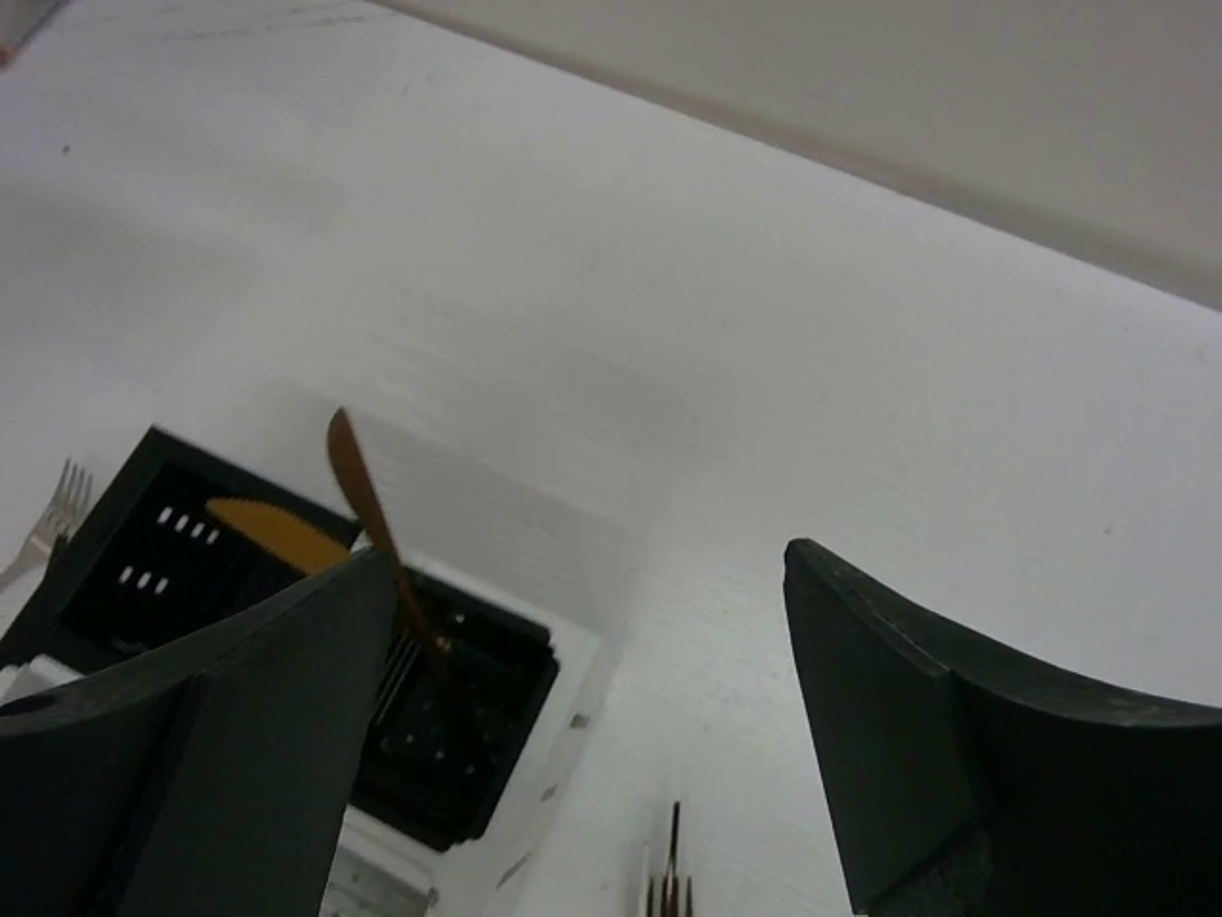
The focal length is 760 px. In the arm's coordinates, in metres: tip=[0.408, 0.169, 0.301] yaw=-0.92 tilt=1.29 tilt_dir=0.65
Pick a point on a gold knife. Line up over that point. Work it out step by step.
Gold knife: at (277, 530)
Going straight down, the gripper lands at: (619, 706)
Gap right in the picture ≈ -0.113 m
Gap up in the picture ≈ 0.042 m
Picture right, in the arm's axes = (cos(yaw), sin(yaw)) = (cos(-0.92), sin(-0.92)) = (0.606, -0.796)
Picture up, in the arm's axes = (-sin(yaw), cos(yaw)) = (0.796, 0.606)
Move = gap right × picture right + gap up × picture up = -0.113 × (0.606, -0.796) + 0.042 × (0.796, 0.606) = (-0.035, 0.115) m
Target = tip + move = (0.408, 0.169) + (-0.035, 0.115) = (0.373, 0.284) m
Length of the move = √((-0.035)² + 0.115²) = 0.120 m
Lined up already (within 0.02 m)? 0.120 ≥ 0.02, so no
